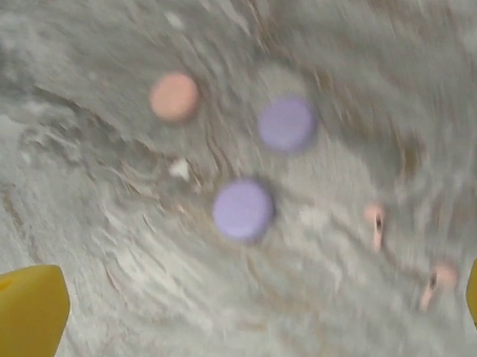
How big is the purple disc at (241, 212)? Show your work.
Real span ≈ 4.7 cm
Endpoints: (230, 236), (257, 182)
Span in the image = √((257 − 230)² + (236 − 182)²) = 60 px
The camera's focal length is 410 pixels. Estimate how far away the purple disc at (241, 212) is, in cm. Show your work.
Depth = focal length × real span ÷ span in the image = 410 × 4.7 ÷ 60 = 32.1 cm
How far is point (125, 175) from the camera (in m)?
0.397
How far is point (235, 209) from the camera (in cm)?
32.3
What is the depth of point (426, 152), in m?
0.310
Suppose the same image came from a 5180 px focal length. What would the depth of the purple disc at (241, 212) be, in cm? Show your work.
Depth = focal length × real span ÷ span in the image = 5180 × 4.7 ÷ 60 = 405.8 cm
